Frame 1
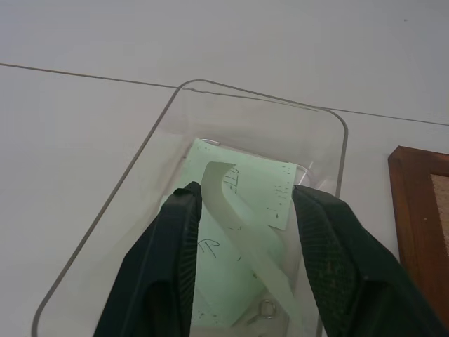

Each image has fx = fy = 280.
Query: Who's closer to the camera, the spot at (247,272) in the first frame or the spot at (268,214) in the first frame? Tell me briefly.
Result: Going with the spot at (247,272) in the first frame.
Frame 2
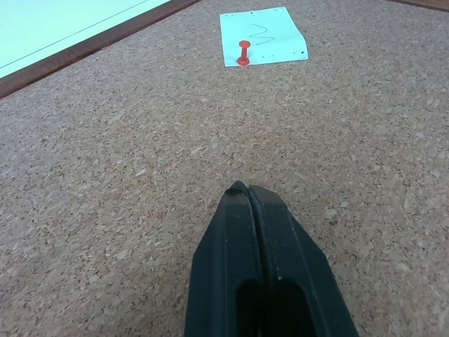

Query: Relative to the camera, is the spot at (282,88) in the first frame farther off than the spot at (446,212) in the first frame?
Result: yes
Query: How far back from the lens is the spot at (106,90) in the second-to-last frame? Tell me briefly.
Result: 9.7 inches or so.
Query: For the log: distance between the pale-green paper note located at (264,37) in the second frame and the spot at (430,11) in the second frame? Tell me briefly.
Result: About 4.9 inches apart.
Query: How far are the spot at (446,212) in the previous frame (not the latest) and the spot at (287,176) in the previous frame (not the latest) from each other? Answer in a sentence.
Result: I'd say 4.0 inches.
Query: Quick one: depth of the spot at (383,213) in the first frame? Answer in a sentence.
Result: It's 7.2 inches away.
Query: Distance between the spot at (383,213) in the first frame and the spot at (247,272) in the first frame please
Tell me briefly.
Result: 4.1 inches or so.
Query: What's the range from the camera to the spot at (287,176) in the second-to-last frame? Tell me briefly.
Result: 7.7 inches, roughly.
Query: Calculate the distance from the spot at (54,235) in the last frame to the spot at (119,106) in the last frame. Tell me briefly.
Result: 2.9 inches
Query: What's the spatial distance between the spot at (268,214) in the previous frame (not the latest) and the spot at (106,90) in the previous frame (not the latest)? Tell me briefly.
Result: Straight line: 7.1 inches.
